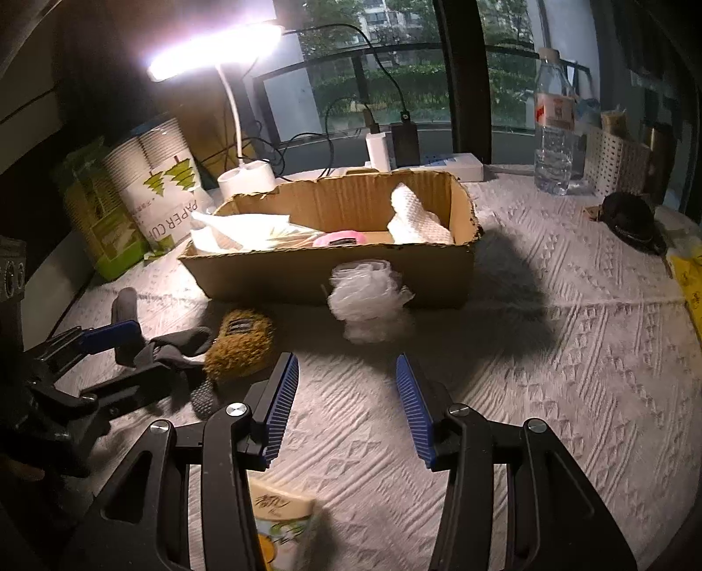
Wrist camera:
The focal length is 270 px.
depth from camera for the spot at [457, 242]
I'd estimate 22.9 cm.
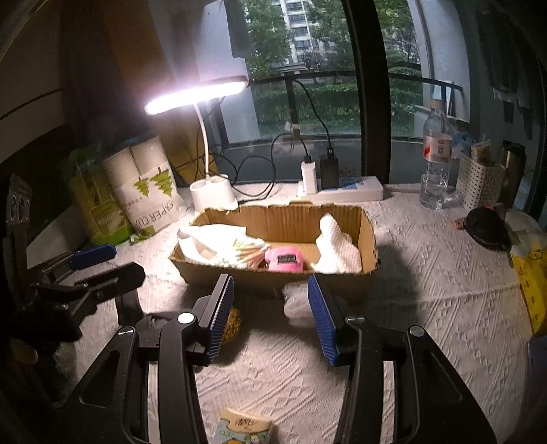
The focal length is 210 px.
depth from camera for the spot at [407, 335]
I'd estimate 6.2 cm.
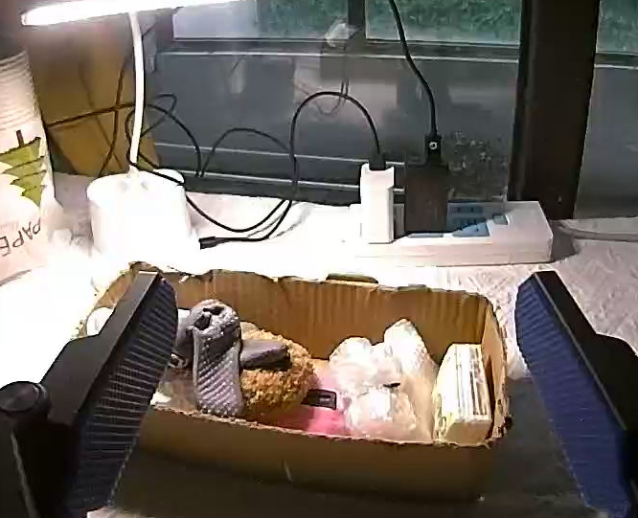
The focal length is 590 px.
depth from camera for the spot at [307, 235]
I'd estimate 57.9 cm.
